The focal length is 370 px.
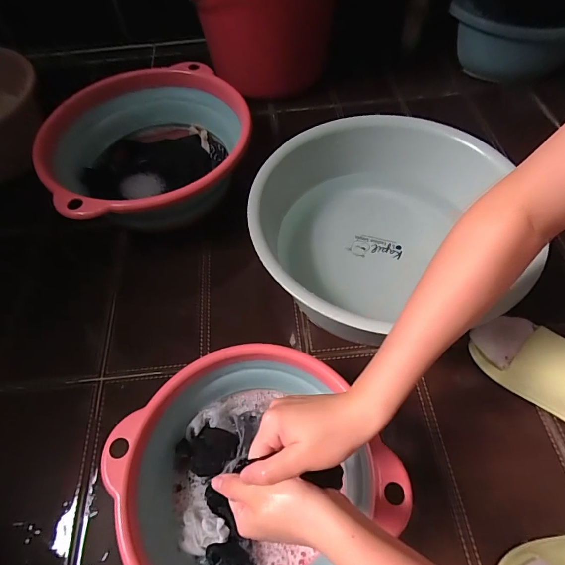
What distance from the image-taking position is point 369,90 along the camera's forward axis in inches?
46.72

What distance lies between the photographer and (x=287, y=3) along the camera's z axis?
828mm

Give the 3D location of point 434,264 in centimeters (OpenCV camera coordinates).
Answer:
(13.5, -1.6, 32.5)

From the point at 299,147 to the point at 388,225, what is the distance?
7.77 inches

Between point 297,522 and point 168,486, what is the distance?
229 millimetres

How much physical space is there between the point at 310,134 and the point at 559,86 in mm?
709

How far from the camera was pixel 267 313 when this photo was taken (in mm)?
790

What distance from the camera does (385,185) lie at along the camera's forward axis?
2.118 ft

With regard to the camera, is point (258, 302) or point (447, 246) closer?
point (447, 246)

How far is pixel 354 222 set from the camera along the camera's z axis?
63.3cm

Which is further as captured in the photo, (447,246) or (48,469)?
(48,469)

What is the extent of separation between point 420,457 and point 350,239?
341mm

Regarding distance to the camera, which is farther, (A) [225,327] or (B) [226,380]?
(A) [225,327]

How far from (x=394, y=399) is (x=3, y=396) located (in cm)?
55.5

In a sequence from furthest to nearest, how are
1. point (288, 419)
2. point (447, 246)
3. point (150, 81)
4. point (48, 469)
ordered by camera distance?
point (150, 81)
point (48, 469)
point (447, 246)
point (288, 419)

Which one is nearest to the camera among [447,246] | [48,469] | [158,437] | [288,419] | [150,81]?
[288,419]

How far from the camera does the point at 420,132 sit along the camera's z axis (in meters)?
0.596

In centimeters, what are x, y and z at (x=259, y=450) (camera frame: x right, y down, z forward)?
(-1.8, 13.5, 29.4)

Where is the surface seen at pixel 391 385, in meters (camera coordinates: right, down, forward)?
(0.087, 0.081, 0.290)

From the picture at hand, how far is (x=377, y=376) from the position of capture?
11.76 inches

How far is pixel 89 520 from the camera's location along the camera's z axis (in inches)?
17.40

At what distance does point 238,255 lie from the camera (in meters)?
0.720

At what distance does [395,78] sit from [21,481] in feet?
4.271
